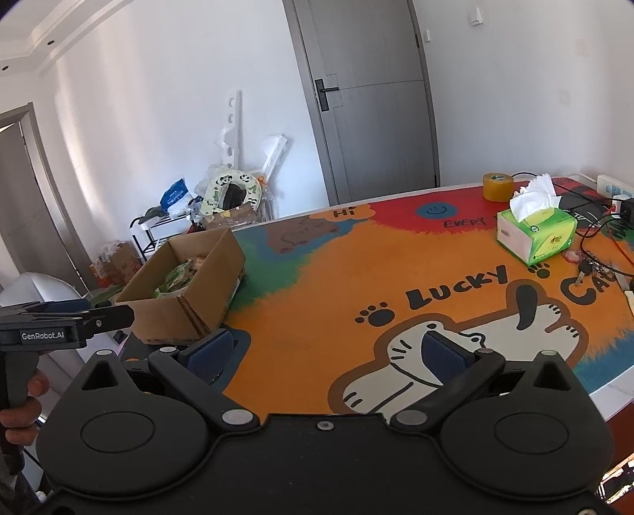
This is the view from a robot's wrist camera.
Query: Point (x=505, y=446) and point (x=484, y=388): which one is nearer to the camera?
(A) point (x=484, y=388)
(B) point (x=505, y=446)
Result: B
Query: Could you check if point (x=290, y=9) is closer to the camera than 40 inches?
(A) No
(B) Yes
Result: A
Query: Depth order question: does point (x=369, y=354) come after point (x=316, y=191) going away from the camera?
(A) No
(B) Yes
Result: A
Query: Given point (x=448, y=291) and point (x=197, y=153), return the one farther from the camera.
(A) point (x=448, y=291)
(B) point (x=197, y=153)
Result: B
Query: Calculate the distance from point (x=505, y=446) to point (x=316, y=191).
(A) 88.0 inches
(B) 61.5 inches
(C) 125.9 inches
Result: A
